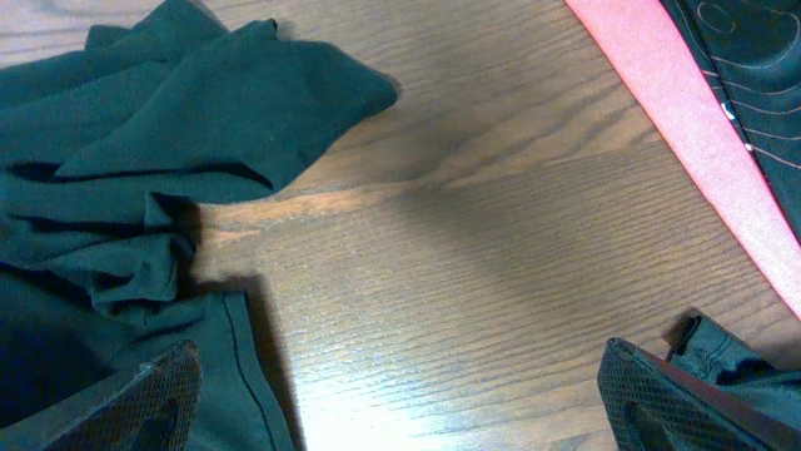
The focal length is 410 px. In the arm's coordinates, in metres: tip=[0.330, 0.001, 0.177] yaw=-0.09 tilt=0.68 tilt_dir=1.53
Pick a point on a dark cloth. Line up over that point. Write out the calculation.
Dark cloth: at (741, 33)
Where the gripper would land: (409, 342)
Offset right in the image ≈ 0.244 m
Offset up in the image ≈ 0.221 m
Image right, in the arm's axes = (cos(yaw), sin(yaw)) = (cos(-0.09), sin(-0.09)) = (0.996, -0.090)
Image up, in the arm's axes = (-sin(yaw), cos(yaw)) = (0.090, 0.996)
Move = offset right · image right + offset up · image up = 0.244 · (0.996, -0.090) + 0.221 · (0.090, 0.996) = (0.263, 0.198) m
Goal = tip + move = (0.330, 0.001) + (0.263, 0.198) = (0.593, 0.199) m
Distance to move = √(0.263² + 0.198²) = 0.329 m
Lined up before moving (within 0.02 m)? 0.329 ≥ 0.02, so no
